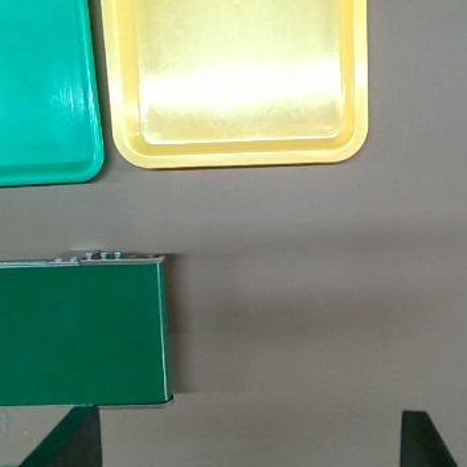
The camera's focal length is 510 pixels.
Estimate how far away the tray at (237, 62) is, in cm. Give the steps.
Actual size: about 26.4 cm
Edges: (106, 42), (365, 39)
Apparent size = sqrt((365 - 106)^2 + (42 - 39)^2) = 259 px
Distance = focal length * actual size / apparent size = 510 * 26.4 / 259 = 52.0 cm
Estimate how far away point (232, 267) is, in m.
0.579
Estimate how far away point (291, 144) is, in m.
0.553
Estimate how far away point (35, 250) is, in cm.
57.3
